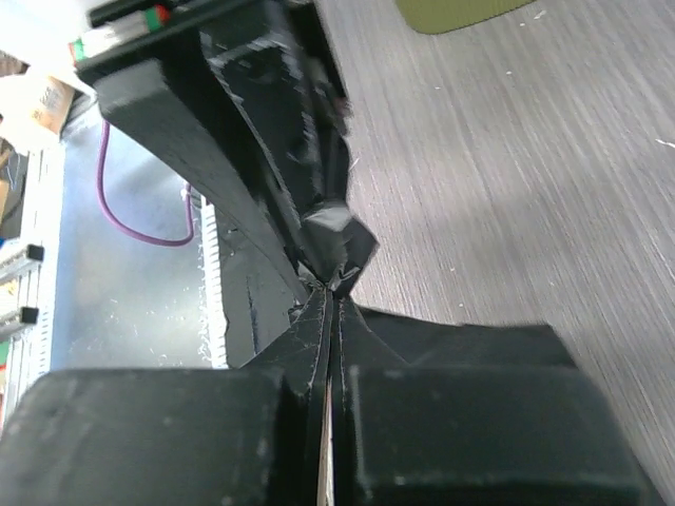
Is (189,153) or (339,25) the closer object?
(189,153)

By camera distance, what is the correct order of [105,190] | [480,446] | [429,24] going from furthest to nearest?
[105,190]
[429,24]
[480,446]

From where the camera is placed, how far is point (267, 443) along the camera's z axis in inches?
1.43

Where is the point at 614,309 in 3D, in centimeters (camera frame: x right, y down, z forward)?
(21.8, 4.5, 32.4)

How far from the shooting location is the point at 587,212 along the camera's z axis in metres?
0.35

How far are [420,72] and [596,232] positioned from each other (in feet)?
0.84

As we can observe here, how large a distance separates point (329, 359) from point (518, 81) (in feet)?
1.36

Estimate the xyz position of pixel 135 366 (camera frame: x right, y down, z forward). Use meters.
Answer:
(-0.275, 0.153, 0.553)

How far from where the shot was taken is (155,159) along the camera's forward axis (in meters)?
0.65

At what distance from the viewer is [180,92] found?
0.373ft

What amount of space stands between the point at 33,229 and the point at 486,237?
2.660ft

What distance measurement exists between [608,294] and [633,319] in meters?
0.03

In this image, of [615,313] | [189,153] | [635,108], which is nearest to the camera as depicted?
[189,153]

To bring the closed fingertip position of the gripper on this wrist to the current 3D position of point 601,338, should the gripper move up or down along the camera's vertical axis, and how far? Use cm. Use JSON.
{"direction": "down", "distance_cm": 5.0}

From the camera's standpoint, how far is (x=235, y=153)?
5.35 inches

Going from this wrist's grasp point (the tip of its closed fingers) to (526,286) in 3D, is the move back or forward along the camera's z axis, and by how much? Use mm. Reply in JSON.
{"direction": "forward", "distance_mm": 208}

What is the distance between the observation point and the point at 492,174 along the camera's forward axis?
397 mm

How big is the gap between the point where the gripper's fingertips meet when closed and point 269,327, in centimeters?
33.7

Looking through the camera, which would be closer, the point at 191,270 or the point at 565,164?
the point at 565,164

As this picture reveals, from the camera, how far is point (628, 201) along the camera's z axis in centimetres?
33.8

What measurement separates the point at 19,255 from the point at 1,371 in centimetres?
20.0

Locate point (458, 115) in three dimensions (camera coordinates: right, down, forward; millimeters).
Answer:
(124, -143, 429)

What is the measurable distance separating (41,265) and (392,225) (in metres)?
0.65

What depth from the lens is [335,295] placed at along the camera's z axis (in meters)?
0.14

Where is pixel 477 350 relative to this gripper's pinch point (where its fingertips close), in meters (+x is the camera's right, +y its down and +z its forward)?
(0.126, 0.069, 0.217)

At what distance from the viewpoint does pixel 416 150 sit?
1.450ft

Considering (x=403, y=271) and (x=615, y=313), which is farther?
(x=403, y=271)
